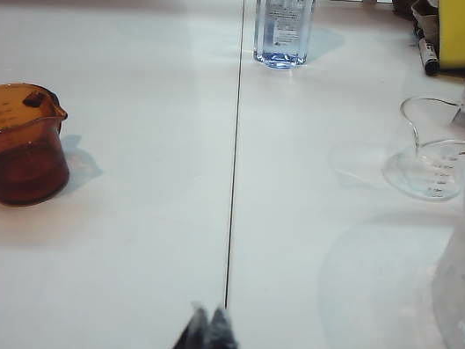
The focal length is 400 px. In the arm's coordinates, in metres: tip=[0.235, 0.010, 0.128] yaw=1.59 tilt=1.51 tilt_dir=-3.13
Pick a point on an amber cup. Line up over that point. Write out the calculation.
Amber cup: pixel (25, 159)
Spot straight below the gripper: below the image
Offset right in the image ≈ -0.129 m
Offset up in the image ≈ 0.147 m
Image right, in the arm's axes = (cos(yaw), sin(yaw)) = (cos(1.59), sin(1.59)) = (-0.019, 1.000)
Image up, in the arm's axes = (-sin(yaw), cos(yaw)) = (-1.000, -0.019)
Move = offset right × image right + offset up × image up = -0.129 × (-0.019, 1.000) + 0.147 × (-1.000, -0.019) = (-0.145, -0.132) m
Target = tip + move = (0.235, 0.010) + (-0.145, -0.132) = (0.090, -0.122) m
Distance to move = √((-0.145)² + (-0.132)²) = 0.196 m
Lined up already (within 0.02 m)? 0.196 ≥ 0.02, so no
